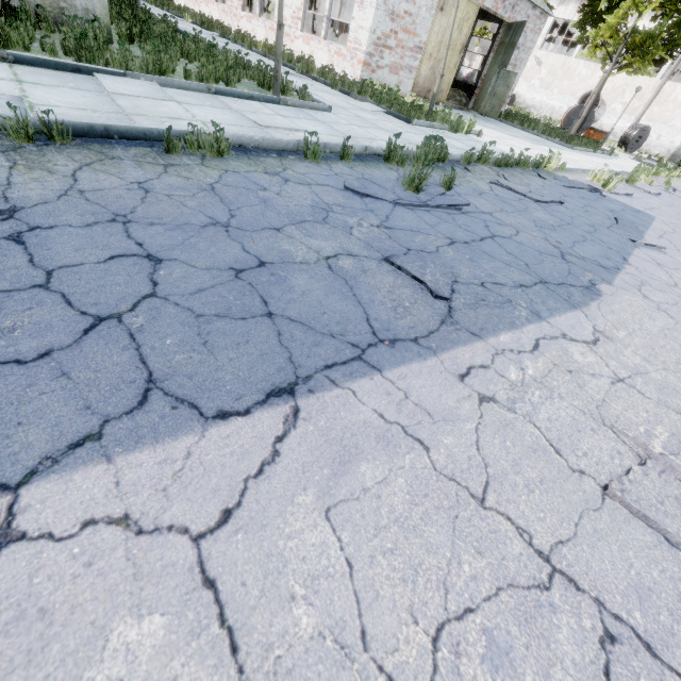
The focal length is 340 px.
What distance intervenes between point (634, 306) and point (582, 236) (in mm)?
2354

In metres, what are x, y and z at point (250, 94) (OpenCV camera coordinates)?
(-1.88, -5.15, 7.12)

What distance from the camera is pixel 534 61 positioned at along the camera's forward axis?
3709 centimetres

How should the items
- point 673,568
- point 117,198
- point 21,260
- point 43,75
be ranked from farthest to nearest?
1. point 43,75
2. point 117,198
3. point 21,260
4. point 673,568

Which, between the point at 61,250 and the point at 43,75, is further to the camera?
the point at 43,75

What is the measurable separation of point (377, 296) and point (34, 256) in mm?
2280

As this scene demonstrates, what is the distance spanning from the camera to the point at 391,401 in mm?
1939

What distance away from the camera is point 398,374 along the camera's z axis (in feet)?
6.96

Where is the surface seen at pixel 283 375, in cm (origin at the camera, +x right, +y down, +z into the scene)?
(-32, 19, 189)

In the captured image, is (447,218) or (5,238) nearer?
(5,238)

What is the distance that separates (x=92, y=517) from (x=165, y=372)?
69cm

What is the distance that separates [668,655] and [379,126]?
9994 millimetres

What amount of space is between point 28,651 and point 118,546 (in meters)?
0.29

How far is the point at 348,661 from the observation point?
3.57 ft

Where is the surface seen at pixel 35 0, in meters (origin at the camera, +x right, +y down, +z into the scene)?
(-6.32, -7.05, 7.06)

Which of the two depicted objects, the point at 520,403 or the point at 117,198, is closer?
the point at 520,403

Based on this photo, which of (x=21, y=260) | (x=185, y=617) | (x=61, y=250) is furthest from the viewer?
(x=61, y=250)

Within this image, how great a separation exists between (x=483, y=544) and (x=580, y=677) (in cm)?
47

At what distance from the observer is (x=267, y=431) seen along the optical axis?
63.6 inches

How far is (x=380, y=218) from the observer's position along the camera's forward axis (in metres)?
3.99

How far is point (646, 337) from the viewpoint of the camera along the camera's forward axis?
3285 millimetres

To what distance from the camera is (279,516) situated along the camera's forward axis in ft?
4.44

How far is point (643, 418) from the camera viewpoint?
2385 millimetres
